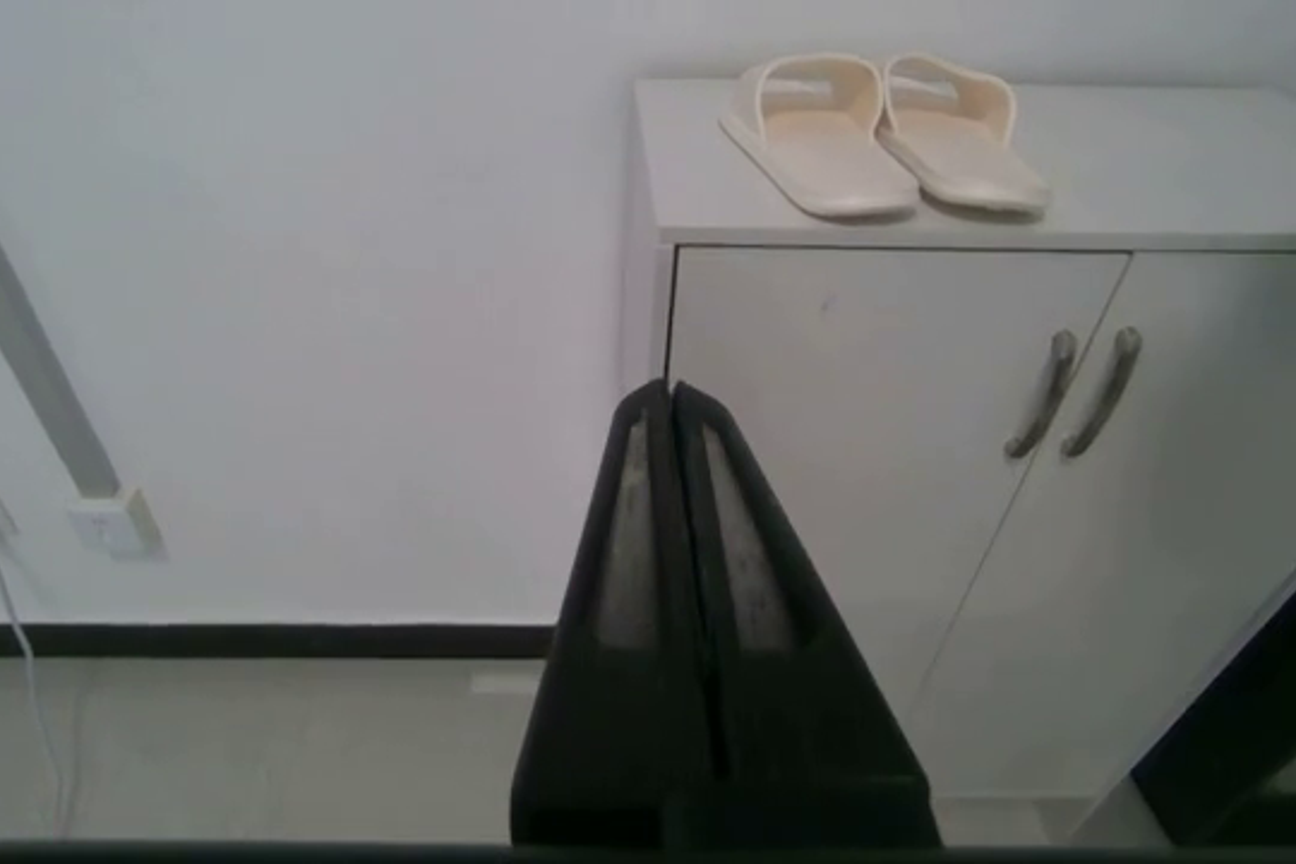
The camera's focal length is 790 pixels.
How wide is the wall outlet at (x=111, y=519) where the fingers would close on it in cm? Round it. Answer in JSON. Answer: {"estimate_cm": 7}
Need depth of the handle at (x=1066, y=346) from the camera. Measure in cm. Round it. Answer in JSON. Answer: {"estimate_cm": 38}
